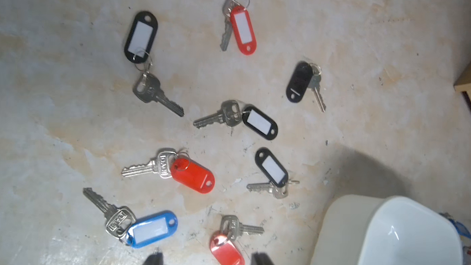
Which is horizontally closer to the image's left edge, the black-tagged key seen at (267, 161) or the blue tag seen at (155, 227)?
The blue tag

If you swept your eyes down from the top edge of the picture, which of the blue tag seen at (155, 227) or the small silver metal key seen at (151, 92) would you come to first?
The small silver metal key

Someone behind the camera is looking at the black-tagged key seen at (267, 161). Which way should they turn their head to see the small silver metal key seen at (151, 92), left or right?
Left

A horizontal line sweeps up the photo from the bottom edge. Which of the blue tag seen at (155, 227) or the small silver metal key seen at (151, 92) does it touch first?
The blue tag

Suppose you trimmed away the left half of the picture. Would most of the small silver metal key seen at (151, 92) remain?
No

